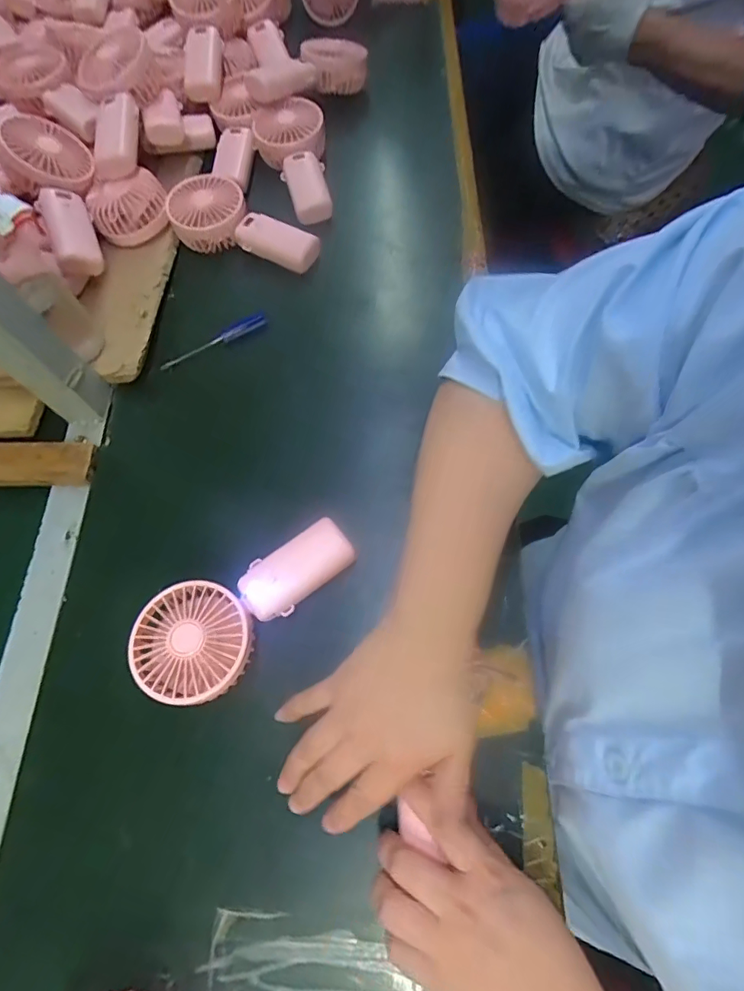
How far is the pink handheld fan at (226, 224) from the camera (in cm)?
56.4
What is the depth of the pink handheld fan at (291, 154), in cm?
60.1
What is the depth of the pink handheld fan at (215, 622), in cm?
39.1
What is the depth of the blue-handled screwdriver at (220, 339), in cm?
52.0
